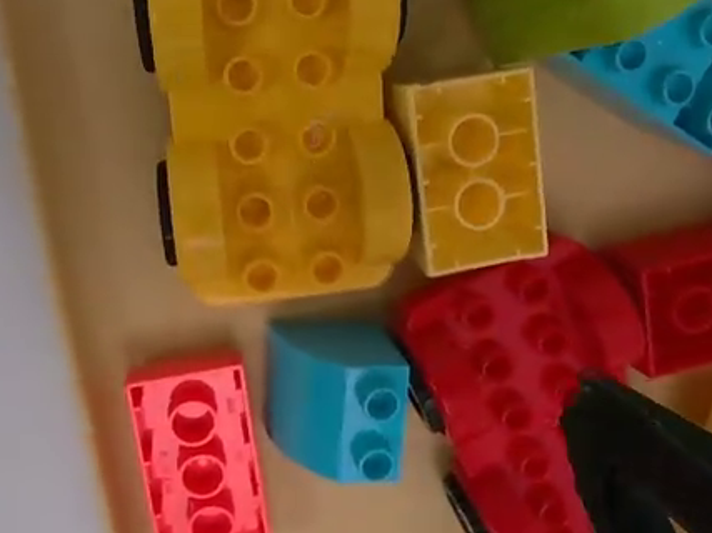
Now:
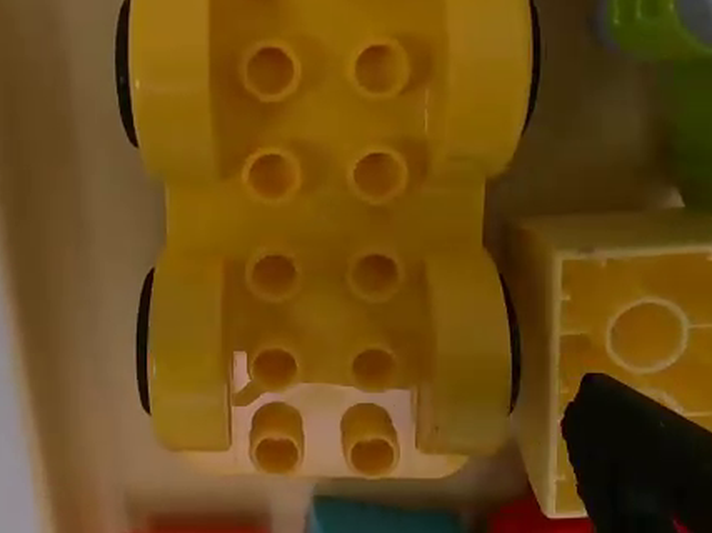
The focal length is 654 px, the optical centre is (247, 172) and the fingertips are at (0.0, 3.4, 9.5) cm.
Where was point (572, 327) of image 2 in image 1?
[427, 140]
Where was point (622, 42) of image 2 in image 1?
out of view
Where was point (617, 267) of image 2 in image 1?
[448, 92]
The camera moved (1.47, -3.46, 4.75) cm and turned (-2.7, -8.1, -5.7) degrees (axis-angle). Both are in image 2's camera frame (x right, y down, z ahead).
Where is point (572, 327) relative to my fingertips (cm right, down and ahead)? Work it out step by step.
Match in image 1: (427, 140)
Lens distortion: small
With the camera's turn undone = (427, 140) rotated by (2.7, 8.1, 5.7) degrees = (536, 130)
Shift in y = 130 - 327 = -197 px
Pixels from centre = 130 - 172 = -42 px
Depth = (focal length * move down - pixels from centre * move ahead) / shift = (654 * (-3.46) - (-42) * 4.75) / (-197) = (-2262.84 - (-199.5)) / (-197) = -2063.34 / (-197) = 10.5 cm
Right of the camera = (x - centre x) * depth / focal length = (572 - 247) * 10.5 / 654 = 5.2 cm
Down from the camera = (y - centre y) * depth / focal length = (327 - 172) * 10.5 / 654 = 2.5 cm
From the fingertips = (right, down, depth) - fingertips = (5.2, 2.5, 10.5) - (0.0, 3.4, 9.5) = (5.2, -0.9, 1.0) cm
If I closed now, would that point be between the fingertips? no
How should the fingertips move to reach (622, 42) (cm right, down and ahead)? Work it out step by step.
Match in image 1: out of view, so can't triangulate
Depth: about 9.8 cm
Right of the camera = (x - centre x) * depth / focal length = (622 - 247) * 9.8 / 654 = 5.6 cm
Down from the camera = (y - centre y) * depth / focal length = (42 - 172) * 9.8 / 654 = -1.9 cm
From the fingertips = (right, down, depth) - fingertips = (5.6, -1.9, 9.8) - (0.0, 3.4, 9.5) = (5.6, -5.3, 0.3) cm
If I closed now, would that point be between the fingertips? no
